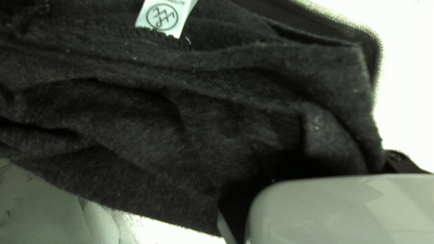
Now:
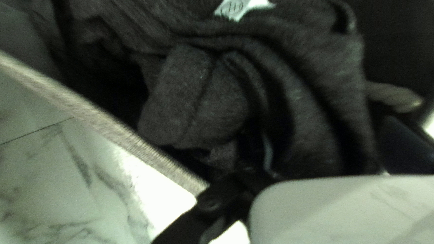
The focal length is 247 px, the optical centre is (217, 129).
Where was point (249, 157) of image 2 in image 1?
on the gripper
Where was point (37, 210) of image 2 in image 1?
[28, 234]
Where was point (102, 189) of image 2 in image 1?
[96, 210]
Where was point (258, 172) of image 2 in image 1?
on the gripper
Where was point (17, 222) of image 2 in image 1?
out of view
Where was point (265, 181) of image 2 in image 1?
on the gripper
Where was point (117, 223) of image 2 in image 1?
out of view
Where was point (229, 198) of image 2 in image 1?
on the gripper
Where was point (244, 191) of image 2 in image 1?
on the gripper
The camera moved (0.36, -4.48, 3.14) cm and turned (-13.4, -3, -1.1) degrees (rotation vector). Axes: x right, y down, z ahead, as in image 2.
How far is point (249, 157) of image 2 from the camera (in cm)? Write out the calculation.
Match in image 1: it moves with the camera, so can't triangulate
Estimated depth ≈ 12.1 cm
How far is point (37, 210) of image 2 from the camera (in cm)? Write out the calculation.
Match in image 1: (28, 234)
Lens distortion: small
Corrected for the turn = (28, 234) rotated by (13.4, 3, 1.1) degrees = (58, 165)
Parallax in y = 165 - 210 = -45 px
Pixels from centre = 165 - 129 = 36 px
Depth = (focal length × move down - pixels from centre × move ahead) / parallax = (247 × (-4.48) - 36 × 3.14) / (-45) = (-1106.56 - 113.04) / (-45) = -1219.6 / (-45) = 27.1 cm
